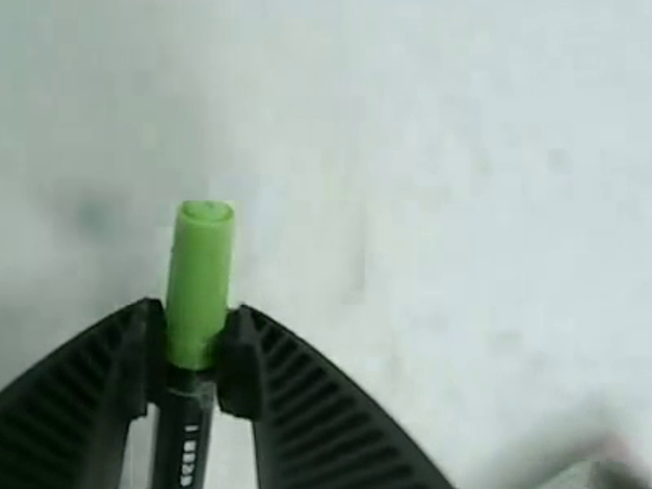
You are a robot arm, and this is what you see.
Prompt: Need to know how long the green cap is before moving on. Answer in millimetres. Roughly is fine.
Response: 30 millimetres, roughly.

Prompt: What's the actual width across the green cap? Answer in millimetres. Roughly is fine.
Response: roughly 11 millimetres

